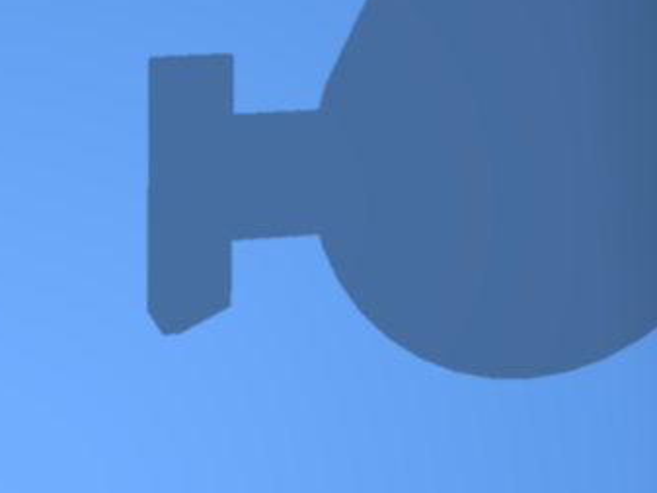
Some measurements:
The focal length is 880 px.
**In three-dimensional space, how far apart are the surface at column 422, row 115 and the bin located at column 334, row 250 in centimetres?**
4.1 centimetres

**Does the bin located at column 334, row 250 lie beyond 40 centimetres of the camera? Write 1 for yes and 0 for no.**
0

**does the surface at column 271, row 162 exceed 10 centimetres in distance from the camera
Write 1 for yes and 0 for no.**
1

